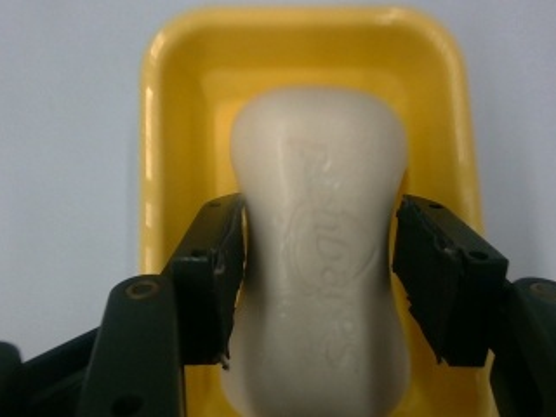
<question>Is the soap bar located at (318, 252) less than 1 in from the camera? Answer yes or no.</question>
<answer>no</answer>
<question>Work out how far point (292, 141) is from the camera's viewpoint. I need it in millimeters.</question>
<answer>82 mm</answer>
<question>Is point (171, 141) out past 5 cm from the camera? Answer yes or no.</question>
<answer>yes</answer>
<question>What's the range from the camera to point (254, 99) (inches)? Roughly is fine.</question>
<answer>4 in</answer>
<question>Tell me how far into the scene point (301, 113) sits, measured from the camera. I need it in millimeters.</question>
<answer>84 mm</answer>
